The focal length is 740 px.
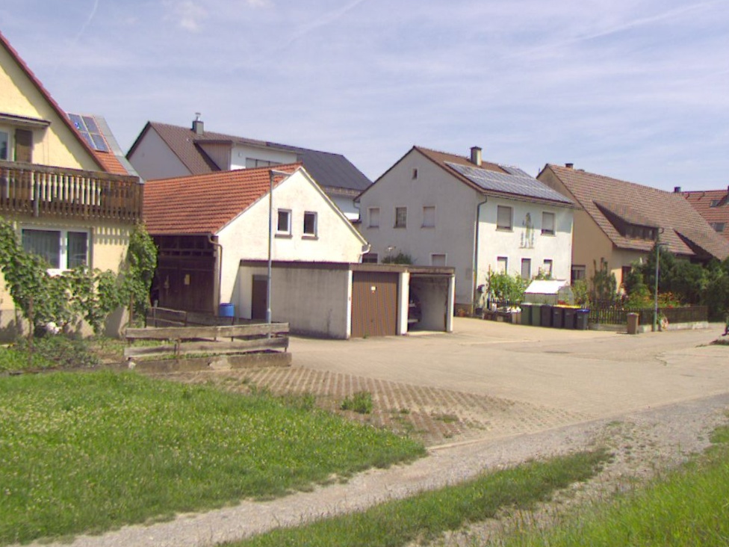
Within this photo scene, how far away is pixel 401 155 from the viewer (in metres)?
43.6

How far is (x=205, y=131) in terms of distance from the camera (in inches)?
1875

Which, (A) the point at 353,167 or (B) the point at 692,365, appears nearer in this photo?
(B) the point at 692,365

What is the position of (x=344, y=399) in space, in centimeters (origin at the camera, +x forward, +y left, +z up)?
(1154, 31, -189)

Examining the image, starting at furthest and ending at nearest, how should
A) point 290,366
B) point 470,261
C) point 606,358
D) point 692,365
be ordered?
point 470,261 > point 606,358 > point 692,365 > point 290,366

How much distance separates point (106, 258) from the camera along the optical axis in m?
20.9

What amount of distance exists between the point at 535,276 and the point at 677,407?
1228 inches

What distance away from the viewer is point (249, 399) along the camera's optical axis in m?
10.2

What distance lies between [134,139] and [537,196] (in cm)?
2472

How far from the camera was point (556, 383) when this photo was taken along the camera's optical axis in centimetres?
1466

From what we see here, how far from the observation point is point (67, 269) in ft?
66.1

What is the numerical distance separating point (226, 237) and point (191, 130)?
20.4m

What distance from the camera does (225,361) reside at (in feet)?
49.9

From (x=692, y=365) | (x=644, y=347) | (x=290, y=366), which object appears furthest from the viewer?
(x=644, y=347)

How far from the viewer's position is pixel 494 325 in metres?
35.8

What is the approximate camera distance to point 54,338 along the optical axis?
16.4 m

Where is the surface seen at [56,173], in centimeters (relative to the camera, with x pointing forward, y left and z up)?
(2166, 922, 287)

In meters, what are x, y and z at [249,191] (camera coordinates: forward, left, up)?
(30.29, 4.77, 3.24)

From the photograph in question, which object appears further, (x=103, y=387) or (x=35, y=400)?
(x=103, y=387)

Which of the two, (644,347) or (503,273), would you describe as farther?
(503,273)

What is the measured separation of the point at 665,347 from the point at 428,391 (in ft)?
52.1

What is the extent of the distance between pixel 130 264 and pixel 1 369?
8707 millimetres

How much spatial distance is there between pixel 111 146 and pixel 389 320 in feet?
74.8
